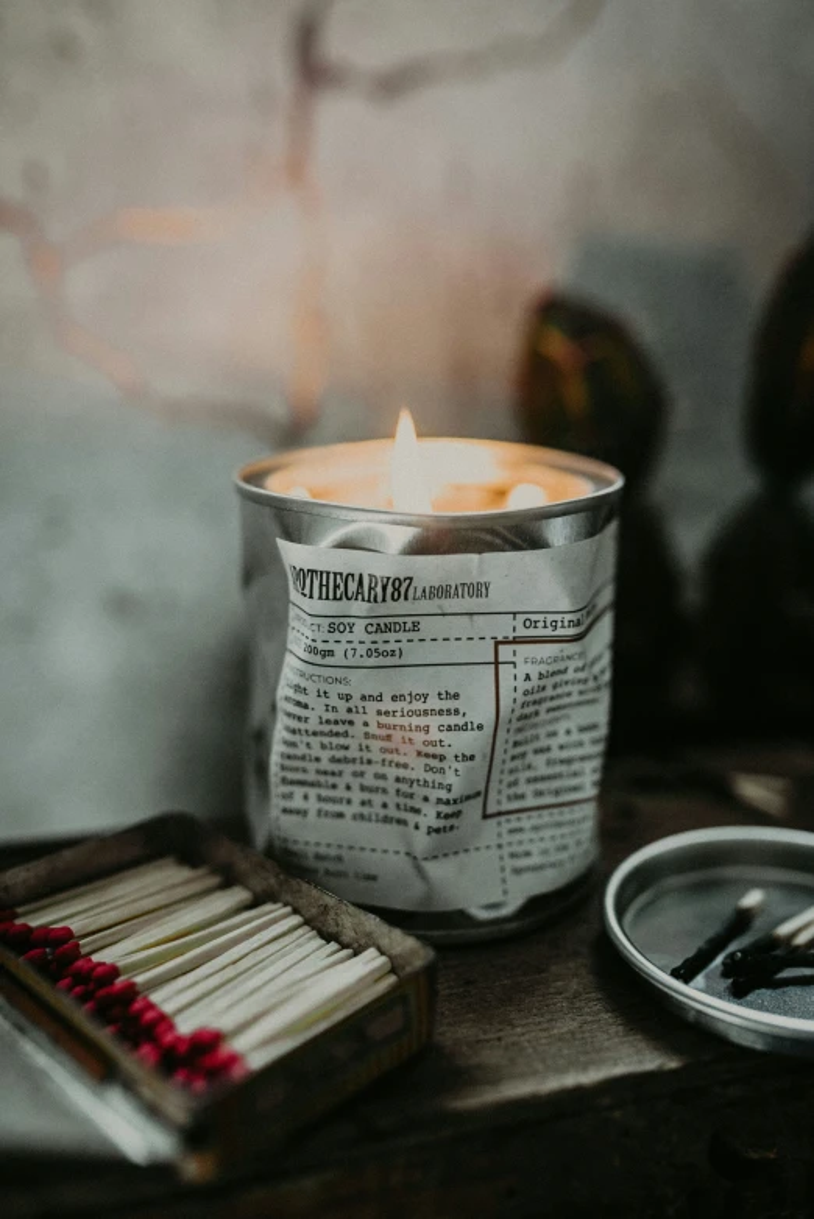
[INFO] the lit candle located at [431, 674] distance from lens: 0.294 m
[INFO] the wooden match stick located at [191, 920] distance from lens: 0.295 m
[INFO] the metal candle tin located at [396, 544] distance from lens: 0.287 m
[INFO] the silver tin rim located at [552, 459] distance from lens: 0.337 m
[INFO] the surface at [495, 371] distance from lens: 0.386 m
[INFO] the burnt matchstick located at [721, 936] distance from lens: 0.308 m
